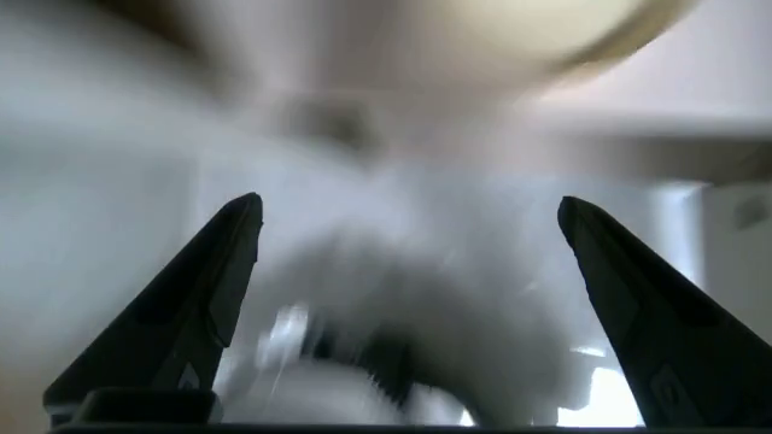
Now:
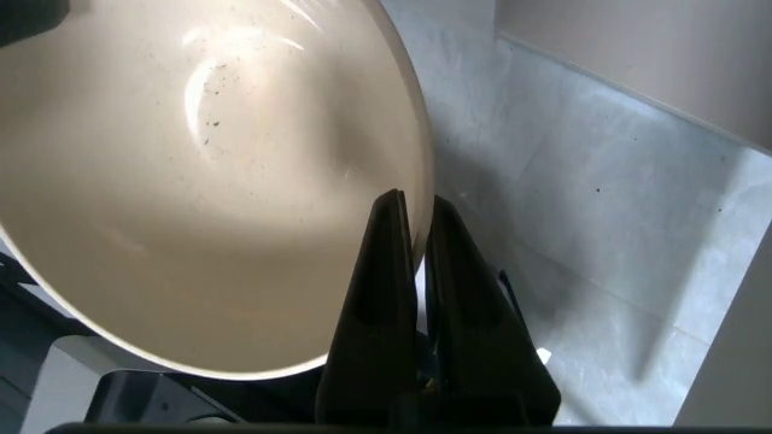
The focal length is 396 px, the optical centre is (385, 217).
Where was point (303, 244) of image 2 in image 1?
out of view
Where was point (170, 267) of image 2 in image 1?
out of view
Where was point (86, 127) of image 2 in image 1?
out of view
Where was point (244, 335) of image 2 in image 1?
out of view
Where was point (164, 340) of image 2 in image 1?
out of view
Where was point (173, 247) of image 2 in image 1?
out of view
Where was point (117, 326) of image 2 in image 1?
out of view
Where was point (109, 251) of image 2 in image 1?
out of view
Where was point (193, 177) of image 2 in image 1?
out of view
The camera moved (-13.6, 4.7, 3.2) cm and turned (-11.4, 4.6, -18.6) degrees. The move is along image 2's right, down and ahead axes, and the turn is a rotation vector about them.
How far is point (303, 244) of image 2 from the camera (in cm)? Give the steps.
Match in image 1: out of view, so can't triangulate
Estimated depth ≈ 18.2 cm
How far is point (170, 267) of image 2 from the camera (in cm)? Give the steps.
Match in image 1: out of view, so can't triangulate
Estimated depth ≈ 18.0 cm
